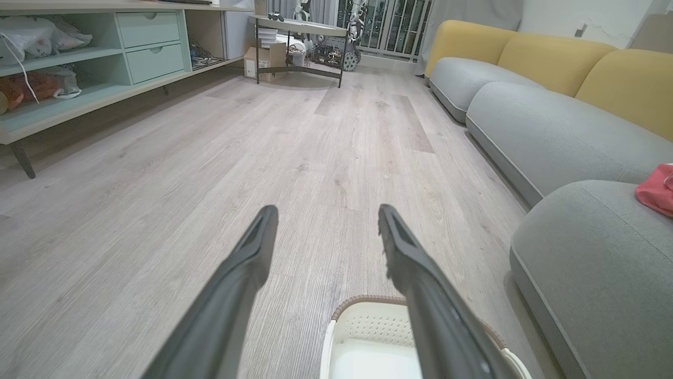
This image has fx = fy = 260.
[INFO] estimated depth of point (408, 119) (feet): 6
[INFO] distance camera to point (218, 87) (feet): 6
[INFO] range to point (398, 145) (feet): 5
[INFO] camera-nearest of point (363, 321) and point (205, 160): point (363, 321)
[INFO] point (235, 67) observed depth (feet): 8
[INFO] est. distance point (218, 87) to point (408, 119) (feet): 5
